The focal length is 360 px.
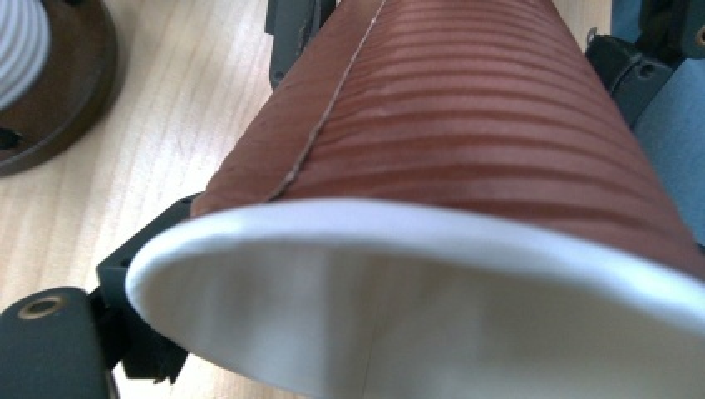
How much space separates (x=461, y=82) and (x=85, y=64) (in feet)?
0.531

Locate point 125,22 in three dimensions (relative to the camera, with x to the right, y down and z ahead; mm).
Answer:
(-103, -80, 162)

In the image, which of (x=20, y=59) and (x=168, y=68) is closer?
(x=20, y=59)

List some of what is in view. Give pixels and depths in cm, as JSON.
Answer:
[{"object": "dark round holder", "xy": [57, 100], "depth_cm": 14.1}, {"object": "brown ribbed paper cup", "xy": [464, 125], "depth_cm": 4.3}]

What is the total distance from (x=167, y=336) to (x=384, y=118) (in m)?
0.060

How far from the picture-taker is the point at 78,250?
14.3cm

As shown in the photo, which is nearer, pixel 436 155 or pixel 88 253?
pixel 436 155

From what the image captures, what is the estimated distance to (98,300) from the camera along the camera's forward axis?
6.7cm

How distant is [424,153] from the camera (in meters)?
0.041

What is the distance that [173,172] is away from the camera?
0.154m

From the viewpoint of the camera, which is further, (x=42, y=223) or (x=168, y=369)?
(x=42, y=223)

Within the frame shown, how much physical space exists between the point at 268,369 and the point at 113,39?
15.3cm

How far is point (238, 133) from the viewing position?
161mm

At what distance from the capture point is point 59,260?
5.58 inches

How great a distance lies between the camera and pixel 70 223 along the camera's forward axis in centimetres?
14.5

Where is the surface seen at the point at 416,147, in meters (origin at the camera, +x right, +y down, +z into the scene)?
(0.007, -0.006, 0.042)

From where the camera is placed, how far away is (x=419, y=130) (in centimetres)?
4.3

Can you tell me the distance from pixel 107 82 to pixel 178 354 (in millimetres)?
130
